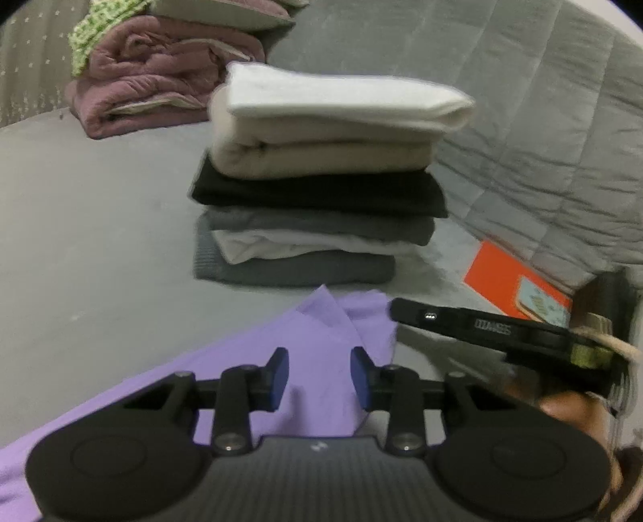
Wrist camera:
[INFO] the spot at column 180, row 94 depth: 22.8 inches
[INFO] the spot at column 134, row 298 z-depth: 8.5 inches
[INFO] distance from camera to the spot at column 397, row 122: 7.3 inches
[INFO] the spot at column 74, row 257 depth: 8.8 inches
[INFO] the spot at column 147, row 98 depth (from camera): 20.6 inches
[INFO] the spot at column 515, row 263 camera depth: 16.8 inches
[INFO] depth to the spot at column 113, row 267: 9.1 inches
